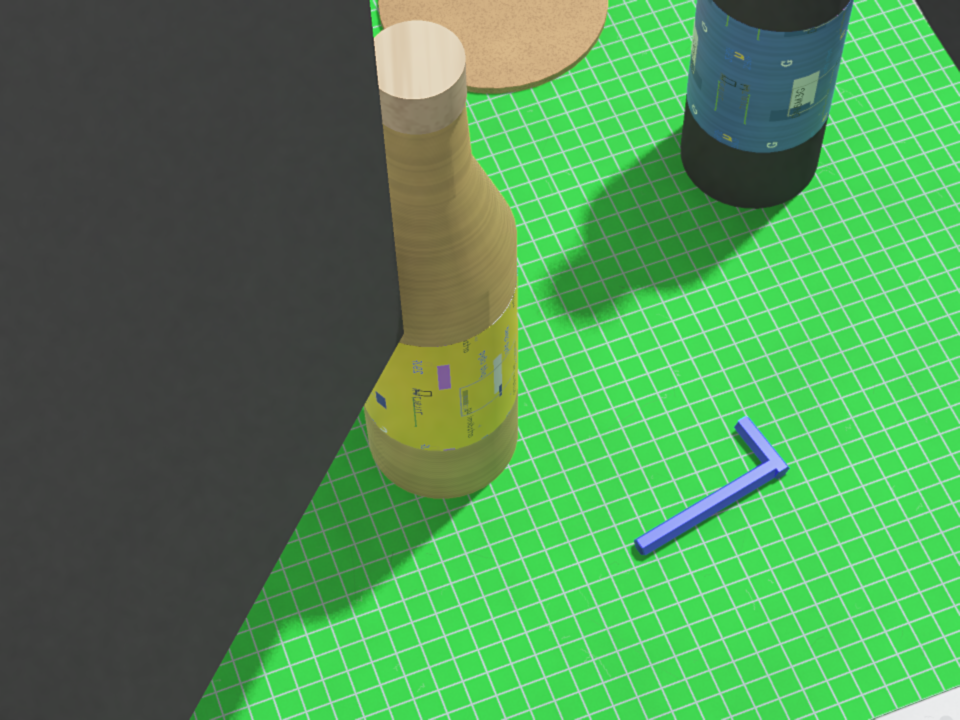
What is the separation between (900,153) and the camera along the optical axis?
84.2 centimetres

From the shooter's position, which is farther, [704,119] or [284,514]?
[704,119]

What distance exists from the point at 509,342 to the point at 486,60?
0.713ft

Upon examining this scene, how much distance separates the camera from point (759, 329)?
0.798 m

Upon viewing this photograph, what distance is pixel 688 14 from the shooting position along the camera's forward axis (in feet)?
2.901

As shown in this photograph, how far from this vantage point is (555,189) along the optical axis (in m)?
0.836

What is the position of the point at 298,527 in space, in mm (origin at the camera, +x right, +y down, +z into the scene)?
(-71, 65, 756)

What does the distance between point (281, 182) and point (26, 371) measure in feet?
0.383

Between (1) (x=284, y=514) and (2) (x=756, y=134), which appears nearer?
(1) (x=284, y=514)

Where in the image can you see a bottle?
(444, 280)

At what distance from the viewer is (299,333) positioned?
55.4cm

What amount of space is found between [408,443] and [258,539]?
147mm

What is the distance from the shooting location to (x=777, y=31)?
730mm

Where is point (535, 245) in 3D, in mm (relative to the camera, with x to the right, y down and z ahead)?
(23, -48, 821)

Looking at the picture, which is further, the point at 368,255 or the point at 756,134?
the point at 756,134

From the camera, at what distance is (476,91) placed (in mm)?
863

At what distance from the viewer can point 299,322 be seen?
21.69 inches

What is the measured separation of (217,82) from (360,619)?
13.30 inches
